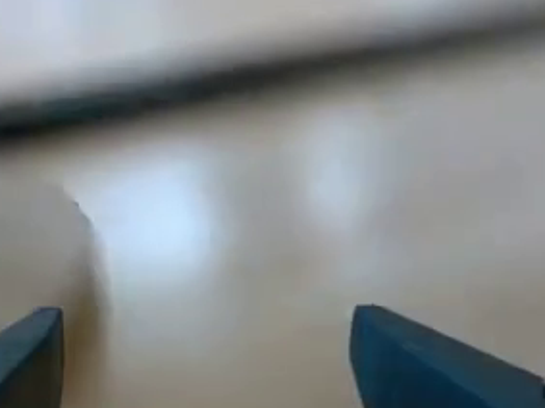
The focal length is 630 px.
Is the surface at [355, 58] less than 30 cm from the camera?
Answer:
no
